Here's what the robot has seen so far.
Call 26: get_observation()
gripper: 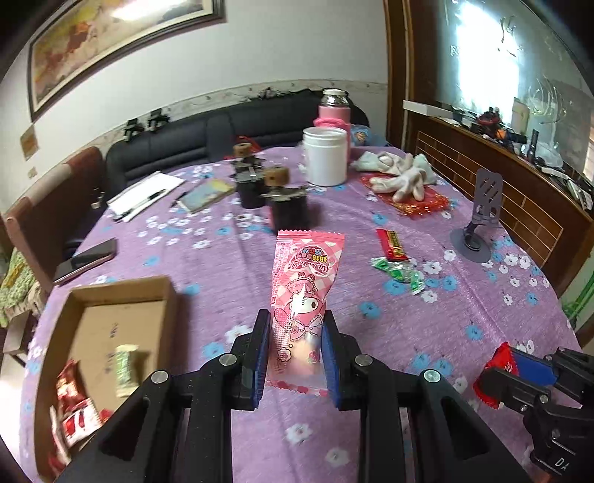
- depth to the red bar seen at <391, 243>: 27.9 cm
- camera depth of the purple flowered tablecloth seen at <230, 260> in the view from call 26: 29.4 cm
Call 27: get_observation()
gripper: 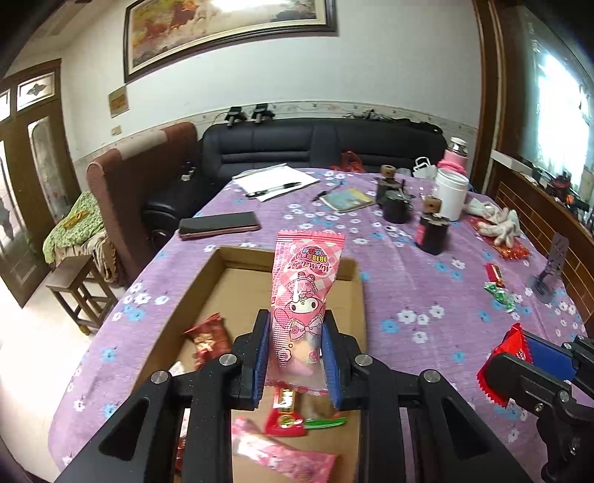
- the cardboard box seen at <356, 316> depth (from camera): 24.5 cm
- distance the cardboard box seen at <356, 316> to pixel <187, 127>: 184.3 cm
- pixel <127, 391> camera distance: 17.5 cm
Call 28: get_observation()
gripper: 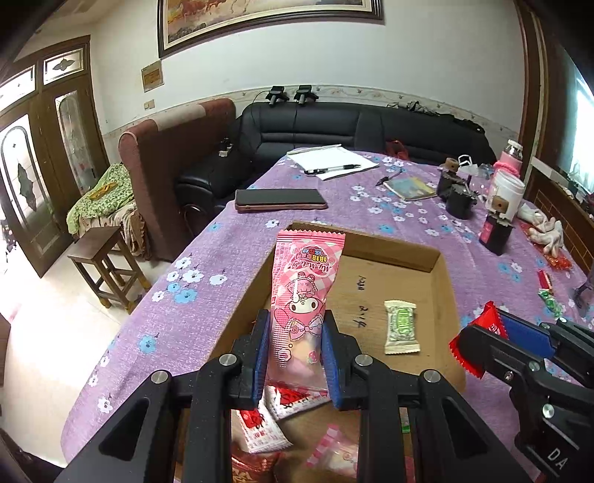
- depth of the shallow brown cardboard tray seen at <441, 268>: 23.6 cm
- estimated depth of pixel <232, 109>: 147.4 cm
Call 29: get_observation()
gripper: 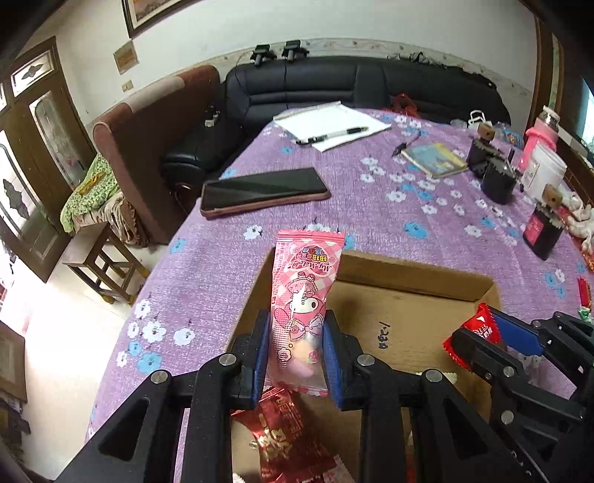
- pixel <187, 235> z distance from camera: 25.2 cm
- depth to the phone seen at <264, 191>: 27.3 cm
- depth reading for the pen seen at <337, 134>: 37.3 cm
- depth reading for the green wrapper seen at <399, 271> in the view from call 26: 24.6 cm
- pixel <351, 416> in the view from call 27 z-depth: 16.9 cm
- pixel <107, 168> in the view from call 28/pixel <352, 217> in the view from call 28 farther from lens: Pixel <107, 168> in the view from call 28
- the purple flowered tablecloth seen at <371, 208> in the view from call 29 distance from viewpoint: 25.6 cm
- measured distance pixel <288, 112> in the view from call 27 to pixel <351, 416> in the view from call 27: 175.4 cm
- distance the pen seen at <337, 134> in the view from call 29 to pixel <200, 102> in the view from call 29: 124.0 cm
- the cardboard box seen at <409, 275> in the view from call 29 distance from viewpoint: 16.8 cm
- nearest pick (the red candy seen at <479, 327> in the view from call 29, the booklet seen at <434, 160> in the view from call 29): The red candy
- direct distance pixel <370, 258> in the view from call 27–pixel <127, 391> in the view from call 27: 39.1 cm
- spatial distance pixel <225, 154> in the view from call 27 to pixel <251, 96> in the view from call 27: 51.3 cm
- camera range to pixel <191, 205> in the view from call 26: 41.1 cm
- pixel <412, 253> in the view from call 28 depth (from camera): 26.0 cm
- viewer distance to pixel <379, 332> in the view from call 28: 20.9 cm
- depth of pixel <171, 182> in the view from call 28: 113.3 cm
